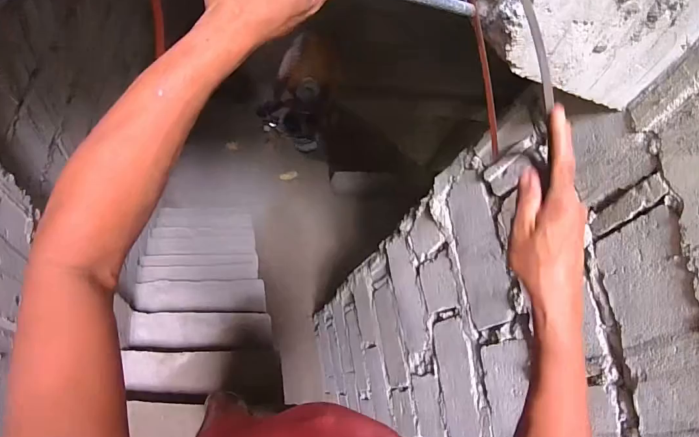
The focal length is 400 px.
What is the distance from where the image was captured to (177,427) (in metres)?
1.121

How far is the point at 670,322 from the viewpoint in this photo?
0.433 meters

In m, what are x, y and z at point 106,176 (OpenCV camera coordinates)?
(-0.168, -0.031, 0.238)

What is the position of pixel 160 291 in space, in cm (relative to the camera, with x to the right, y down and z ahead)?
(-96.4, 36.8, 184.2)

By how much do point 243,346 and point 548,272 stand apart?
4.886 ft

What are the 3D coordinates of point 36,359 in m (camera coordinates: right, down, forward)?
(-0.191, 0.084, 0.176)

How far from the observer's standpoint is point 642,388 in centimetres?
46.7

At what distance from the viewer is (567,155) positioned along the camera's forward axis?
1.002 ft

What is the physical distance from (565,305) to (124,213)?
0.369 metres

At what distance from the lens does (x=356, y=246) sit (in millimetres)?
3297

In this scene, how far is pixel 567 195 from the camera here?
0.309m

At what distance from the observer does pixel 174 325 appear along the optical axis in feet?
5.353

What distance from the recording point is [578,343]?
12.57 inches

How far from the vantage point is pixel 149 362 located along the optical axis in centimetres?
128.0
